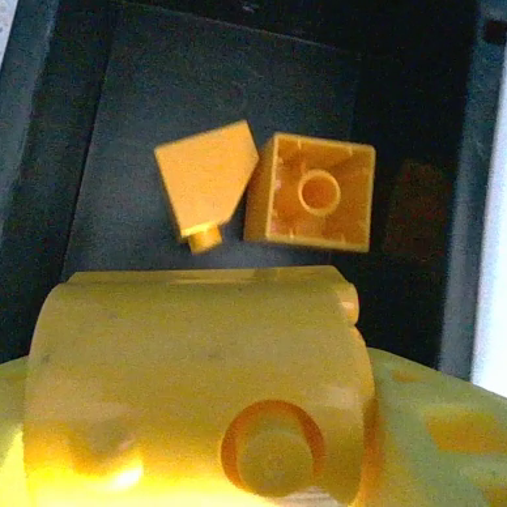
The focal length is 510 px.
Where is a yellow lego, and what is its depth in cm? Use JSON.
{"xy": [310, 192], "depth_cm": 15.5}
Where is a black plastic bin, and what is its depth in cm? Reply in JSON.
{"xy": [188, 7], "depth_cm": 19.2}
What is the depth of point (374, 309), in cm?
15.0
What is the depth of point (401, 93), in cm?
16.0
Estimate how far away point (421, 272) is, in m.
0.129
